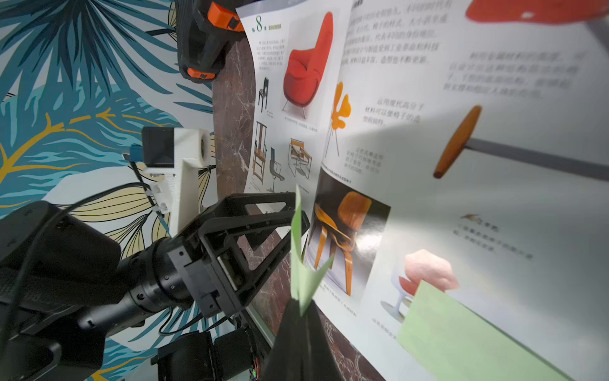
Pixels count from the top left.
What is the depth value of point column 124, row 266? 0.187 metres
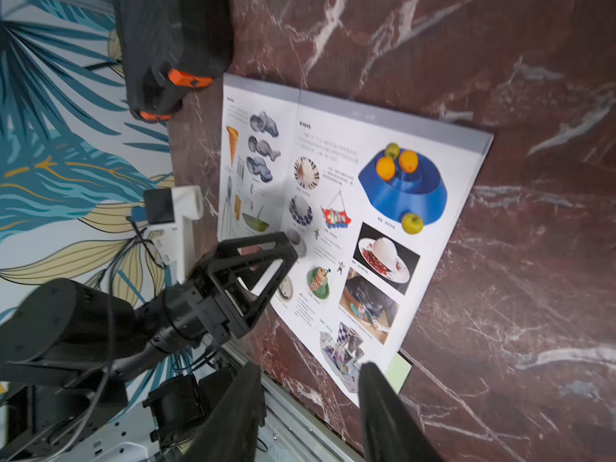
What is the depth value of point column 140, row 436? 0.375 metres
